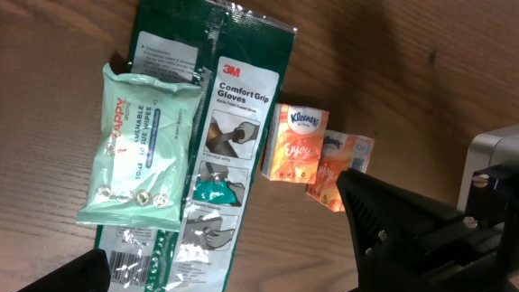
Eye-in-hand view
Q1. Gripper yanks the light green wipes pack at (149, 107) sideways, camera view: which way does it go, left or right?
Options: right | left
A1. right

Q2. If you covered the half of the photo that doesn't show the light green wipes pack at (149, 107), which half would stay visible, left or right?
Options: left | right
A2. left

